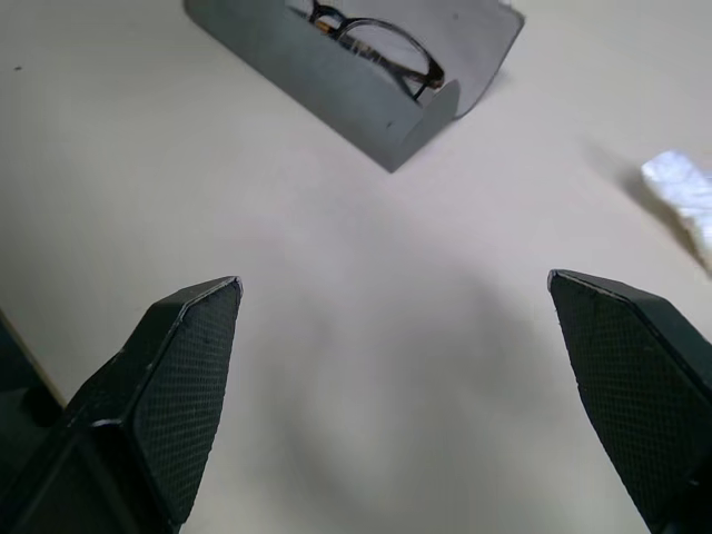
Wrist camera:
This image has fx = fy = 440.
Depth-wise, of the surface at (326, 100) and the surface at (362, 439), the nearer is the surface at (362, 439).
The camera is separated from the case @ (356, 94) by 8.6 inches.
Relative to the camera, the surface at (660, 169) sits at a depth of 9.0 inches.
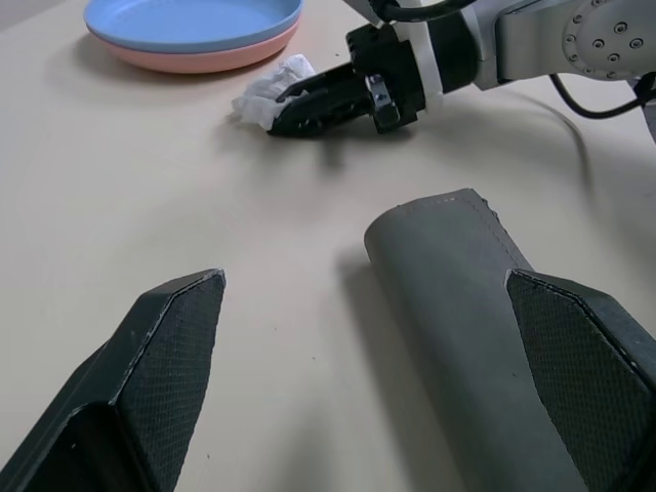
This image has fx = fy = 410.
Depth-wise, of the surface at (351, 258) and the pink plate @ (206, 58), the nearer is the surface at (351, 258).
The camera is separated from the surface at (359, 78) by 10.1 inches.
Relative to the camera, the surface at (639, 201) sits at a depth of 9.7 inches.
